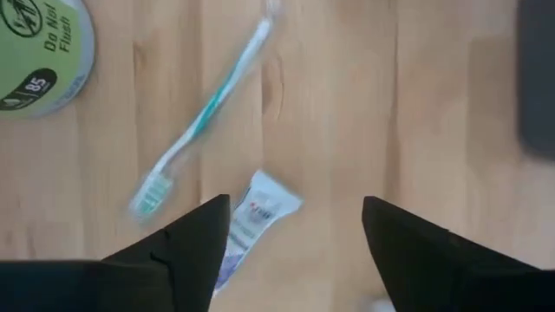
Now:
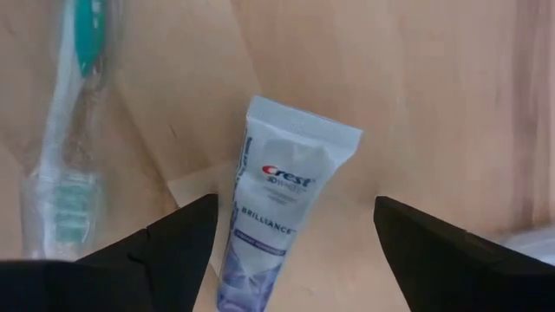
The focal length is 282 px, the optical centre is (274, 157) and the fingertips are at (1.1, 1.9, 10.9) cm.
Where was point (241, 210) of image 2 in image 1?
[234, 220]
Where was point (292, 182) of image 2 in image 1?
[262, 214]
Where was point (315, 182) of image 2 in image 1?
[272, 216]
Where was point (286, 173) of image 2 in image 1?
[261, 209]
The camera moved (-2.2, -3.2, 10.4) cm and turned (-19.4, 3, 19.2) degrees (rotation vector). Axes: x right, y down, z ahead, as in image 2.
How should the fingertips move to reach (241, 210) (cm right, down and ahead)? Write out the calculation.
Match in image 1: (234, 220)
Lens distortion: small
With the camera's turn undone = (234, 220) rotated by (19.4, -3, -19.2) degrees = (227, 137)
Disparity in y = 137 − 210 = -73 px
Pixels from centre = 137 − 157 = -20 px
Depth = (focal length × move down − pixels from centre × move ahead) ÷ disparity = (282 × (-3.2) − (-20) × 10.4) ÷ (-73) = (-902.4 − (-208)) ÷ (-73) = -694.4 ÷ (-73) = 9.5 cm
Right of the camera = (x − centre x) × depth ÷ focal length = (241 − 274) × 9.5 ÷ 282 = -1.1 cm
Down from the camera = (y − centre y) × depth ÷ focal length = (210 − 157) × 9.5 ÷ 282 = 1.8 cm
From the fingertips = (right, down, depth) − fingertips = (-1.1, 1.8, 9.5) − (1.1, 1.9, 10.9) = (-2.2, -0.1, -1.4) cm
Between the fingers? maybe
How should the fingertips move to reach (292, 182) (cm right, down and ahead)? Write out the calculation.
Match in image 1: (262, 214)
Lens distortion: small
With the camera's turn undone = (262, 214) rotated by (19.4, -3, -19.2) degrees = (251, 123)
Disparity in y = 123 − 182 = -59 px
Pixels from centre = 123 − 157 = -34 px
Depth = (focal length × move down − pixels from centre × move ahead) ÷ disparity = (282 × (-3.2) − (-34) × 10.4) ÷ (-59) = (-902.4 − (-353.6)) ÷ (-59) = -548.8 ÷ (-59) = 9.3 cm
Right of the camera = (x − centre x) × depth ÷ focal length = (292 − 274) × 9.3 ÷ 282 = 0.6 cm
Down from the camera = (y − centre y) × depth ÷ focal length = (182 − 157) × 9.3 ÷ 282 = 0.8 cm
From the fingertips = (right, down, depth) − fingertips = (0.6, 0.8, 9.3) − (1.1, 1.9, 10.9) = (-0.5, -1.1, -1.6) cm
Between the fingers? maybe
